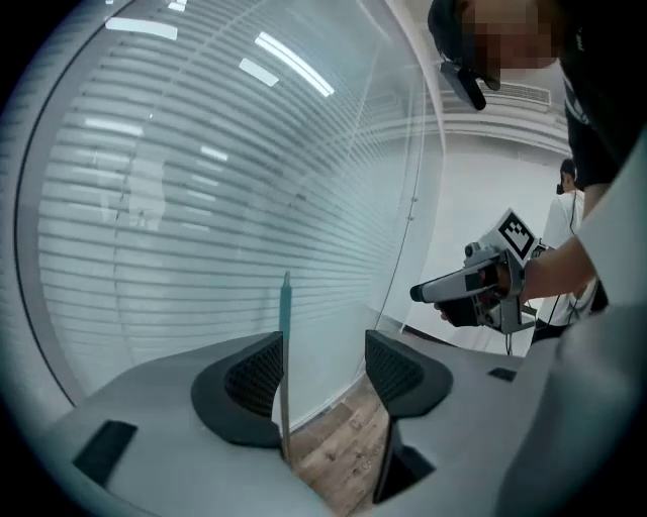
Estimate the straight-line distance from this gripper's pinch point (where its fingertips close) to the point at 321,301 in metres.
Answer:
0.322

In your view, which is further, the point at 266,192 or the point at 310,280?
the point at 310,280

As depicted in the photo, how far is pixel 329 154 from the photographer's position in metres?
0.310

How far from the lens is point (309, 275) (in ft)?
1.205

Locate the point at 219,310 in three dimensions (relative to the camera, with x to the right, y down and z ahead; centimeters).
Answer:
(-18.8, 9.3, 23.2)

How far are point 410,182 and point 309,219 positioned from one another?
693mm

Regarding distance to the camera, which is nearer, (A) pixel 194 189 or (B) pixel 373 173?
(A) pixel 194 189

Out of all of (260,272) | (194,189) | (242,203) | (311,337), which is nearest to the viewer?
(194,189)

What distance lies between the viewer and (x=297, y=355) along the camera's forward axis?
1.335 feet

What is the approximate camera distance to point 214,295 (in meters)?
0.222

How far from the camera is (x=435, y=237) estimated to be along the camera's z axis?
1.596m

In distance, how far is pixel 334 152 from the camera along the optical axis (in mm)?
317

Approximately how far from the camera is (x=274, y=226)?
0.274 m

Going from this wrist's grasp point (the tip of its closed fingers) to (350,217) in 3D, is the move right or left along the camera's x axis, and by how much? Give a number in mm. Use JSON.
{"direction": "right", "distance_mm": 62}

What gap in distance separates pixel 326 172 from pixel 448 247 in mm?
1880

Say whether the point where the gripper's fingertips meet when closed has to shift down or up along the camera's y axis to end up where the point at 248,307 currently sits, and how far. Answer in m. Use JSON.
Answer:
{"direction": "down", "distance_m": 0.043}

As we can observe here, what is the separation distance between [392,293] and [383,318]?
0.167 meters

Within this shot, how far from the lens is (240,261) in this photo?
243mm

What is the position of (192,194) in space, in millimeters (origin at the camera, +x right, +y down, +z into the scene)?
(-187, -90, 166)

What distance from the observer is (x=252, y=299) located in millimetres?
275

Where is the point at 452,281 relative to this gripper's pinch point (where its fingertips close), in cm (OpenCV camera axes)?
(13.9, -2.6, 3.7)

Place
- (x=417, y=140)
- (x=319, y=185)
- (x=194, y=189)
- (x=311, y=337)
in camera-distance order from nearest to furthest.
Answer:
1. (x=194, y=189)
2. (x=319, y=185)
3. (x=311, y=337)
4. (x=417, y=140)

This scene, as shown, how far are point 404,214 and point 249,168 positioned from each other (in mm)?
745

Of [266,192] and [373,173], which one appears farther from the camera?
[373,173]

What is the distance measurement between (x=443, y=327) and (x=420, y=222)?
4.608ft

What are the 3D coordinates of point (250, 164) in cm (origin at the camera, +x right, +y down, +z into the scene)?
(-12.1, -15.2, 20.9)

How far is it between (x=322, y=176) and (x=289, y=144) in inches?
3.95
